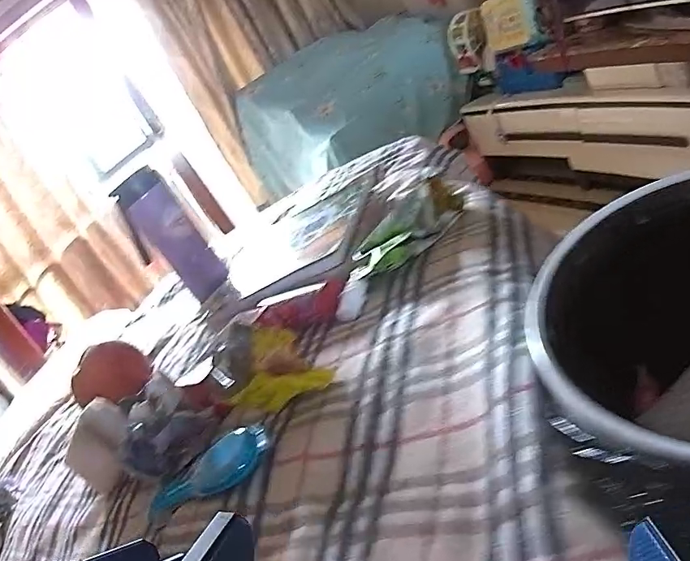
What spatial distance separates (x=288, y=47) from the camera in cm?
251.2

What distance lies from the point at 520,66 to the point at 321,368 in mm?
1451

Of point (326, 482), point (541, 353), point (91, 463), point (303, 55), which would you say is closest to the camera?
point (541, 353)

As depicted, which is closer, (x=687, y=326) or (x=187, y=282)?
(x=687, y=326)

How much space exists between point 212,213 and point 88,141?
165.8cm

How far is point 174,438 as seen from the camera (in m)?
0.314

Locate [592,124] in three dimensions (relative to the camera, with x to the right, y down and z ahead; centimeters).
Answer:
(63.6, -45.0, 119.1)

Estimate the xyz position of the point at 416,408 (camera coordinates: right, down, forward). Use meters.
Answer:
(0.034, 0.062, 0.236)

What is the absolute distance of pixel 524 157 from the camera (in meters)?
1.578

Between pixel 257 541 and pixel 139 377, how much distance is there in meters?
0.331

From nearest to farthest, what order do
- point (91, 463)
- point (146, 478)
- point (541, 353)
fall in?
point (541, 353) → point (146, 478) → point (91, 463)

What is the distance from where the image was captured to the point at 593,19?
122.3 cm

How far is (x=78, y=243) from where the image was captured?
11.749 feet

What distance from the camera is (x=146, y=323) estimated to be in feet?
2.447

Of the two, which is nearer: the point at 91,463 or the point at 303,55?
the point at 91,463

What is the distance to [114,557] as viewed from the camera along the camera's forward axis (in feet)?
0.724

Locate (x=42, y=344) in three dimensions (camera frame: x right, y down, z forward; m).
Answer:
(-2.104, 0.318, 2.979)

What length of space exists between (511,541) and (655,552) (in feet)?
0.257

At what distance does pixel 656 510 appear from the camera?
0.114 m

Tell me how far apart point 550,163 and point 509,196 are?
7.93 inches

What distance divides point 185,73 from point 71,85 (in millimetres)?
1533

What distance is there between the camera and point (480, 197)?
16.66 inches

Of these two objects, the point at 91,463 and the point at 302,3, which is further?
the point at 302,3
